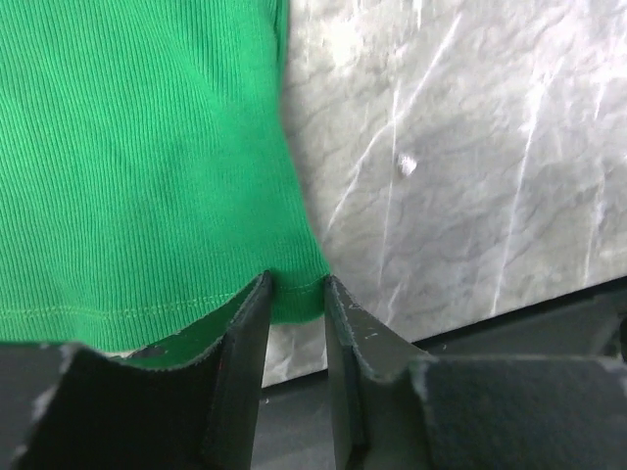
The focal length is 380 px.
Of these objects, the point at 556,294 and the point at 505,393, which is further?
the point at 556,294

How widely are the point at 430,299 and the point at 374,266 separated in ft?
0.092

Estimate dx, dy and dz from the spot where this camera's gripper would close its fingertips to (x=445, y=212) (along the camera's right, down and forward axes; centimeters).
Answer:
(5.8, -2.7, 0.2)

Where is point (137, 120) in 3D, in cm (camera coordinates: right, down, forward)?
(-6.2, -4.1, 13.4)

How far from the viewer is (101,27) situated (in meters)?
0.127

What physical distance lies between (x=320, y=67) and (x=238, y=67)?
2.9cm

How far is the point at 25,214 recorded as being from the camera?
139 mm

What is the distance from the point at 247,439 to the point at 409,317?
0.279 ft

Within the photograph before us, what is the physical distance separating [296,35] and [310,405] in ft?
0.486

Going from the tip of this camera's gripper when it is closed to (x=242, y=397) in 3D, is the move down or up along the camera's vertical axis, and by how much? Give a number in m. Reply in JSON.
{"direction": "down", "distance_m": 0.021}

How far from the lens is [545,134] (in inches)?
5.74

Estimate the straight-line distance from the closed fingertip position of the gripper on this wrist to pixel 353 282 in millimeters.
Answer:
24

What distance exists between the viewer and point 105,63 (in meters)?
0.130

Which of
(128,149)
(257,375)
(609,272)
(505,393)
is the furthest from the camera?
(609,272)

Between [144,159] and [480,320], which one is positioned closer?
[144,159]

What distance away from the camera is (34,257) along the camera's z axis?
14.2 cm

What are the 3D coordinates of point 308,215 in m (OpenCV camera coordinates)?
(-0.002, -0.008, 0.149)

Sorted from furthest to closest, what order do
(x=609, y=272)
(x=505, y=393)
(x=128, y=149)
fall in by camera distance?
(x=609, y=272), (x=128, y=149), (x=505, y=393)

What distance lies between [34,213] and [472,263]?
0.556 ft

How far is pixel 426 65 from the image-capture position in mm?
138

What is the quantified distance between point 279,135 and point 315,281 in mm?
57

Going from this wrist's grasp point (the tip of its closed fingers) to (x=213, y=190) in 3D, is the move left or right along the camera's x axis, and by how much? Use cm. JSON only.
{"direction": "left", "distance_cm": 3.1}

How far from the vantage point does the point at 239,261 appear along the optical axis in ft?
0.485

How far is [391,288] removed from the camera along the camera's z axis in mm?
157

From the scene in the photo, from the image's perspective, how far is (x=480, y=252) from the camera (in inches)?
6.12

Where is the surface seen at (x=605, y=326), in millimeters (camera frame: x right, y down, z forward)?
(128, 39, 165)

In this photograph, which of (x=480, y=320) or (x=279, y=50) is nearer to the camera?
(x=279, y=50)
